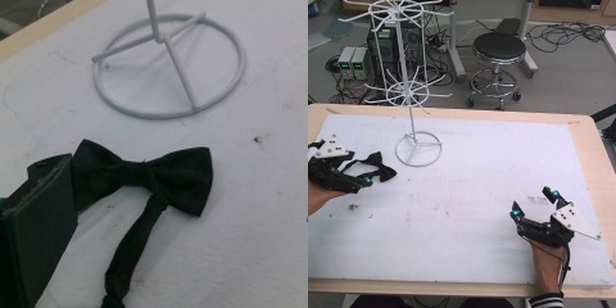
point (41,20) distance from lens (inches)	15.4
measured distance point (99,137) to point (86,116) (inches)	1.1
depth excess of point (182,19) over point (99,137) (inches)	2.7
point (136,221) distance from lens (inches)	7.4
